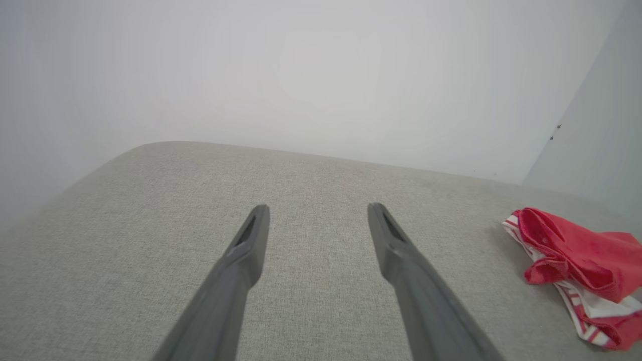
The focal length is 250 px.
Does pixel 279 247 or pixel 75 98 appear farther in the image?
pixel 75 98

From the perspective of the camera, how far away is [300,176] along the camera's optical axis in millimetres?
419

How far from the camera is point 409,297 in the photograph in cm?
6.8

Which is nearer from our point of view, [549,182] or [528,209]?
[528,209]

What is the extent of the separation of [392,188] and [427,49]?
0.377 m

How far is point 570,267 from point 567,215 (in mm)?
260

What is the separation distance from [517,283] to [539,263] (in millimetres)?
32

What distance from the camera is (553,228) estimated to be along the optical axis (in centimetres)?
27.8

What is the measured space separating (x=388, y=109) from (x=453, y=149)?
0.234 m

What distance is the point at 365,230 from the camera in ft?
1.025

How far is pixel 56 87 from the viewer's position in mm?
579

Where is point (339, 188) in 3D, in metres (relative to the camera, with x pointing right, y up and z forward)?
(0.031, -0.027, 0.396)

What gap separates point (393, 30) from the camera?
1.830 feet

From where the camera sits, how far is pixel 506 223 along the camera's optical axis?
339 mm

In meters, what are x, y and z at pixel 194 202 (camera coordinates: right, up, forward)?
(-0.166, -0.042, 0.330)

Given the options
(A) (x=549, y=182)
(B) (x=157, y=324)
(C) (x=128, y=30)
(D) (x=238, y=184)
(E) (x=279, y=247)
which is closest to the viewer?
(B) (x=157, y=324)

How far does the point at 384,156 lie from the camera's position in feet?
2.314
